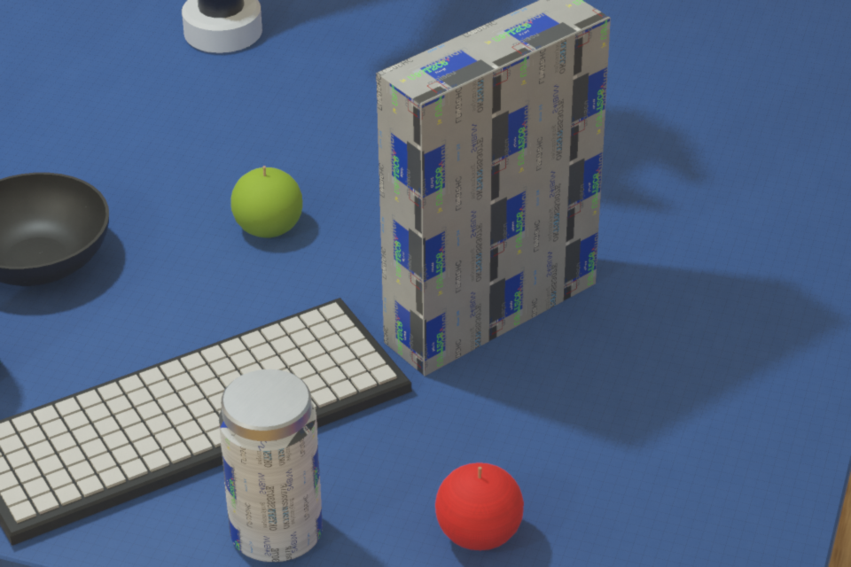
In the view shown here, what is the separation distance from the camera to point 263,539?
158.1 cm

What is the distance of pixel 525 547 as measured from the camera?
1.613 m

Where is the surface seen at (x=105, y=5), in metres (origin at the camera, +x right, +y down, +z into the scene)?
(-0.345, -0.300, 2.235)

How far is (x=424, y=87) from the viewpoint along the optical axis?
5.271 feet

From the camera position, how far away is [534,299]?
1813mm

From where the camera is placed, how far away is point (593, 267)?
1846 millimetres

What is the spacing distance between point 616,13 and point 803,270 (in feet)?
1.508

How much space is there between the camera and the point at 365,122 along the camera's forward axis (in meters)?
2.061

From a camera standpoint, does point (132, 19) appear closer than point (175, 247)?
No

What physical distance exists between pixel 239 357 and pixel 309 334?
65 mm

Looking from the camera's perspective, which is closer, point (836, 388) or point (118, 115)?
point (836, 388)

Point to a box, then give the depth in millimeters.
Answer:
(490, 178), 1689 millimeters

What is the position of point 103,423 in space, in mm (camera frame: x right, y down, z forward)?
(-265, 116, 1701)

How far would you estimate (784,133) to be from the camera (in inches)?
80.34

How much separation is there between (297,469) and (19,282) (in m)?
0.413

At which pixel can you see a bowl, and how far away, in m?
[48, 227], 1.924 m

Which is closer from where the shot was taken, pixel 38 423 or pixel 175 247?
pixel 38 423

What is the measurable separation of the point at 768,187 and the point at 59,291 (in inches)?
26.48

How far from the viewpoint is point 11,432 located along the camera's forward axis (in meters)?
1.694
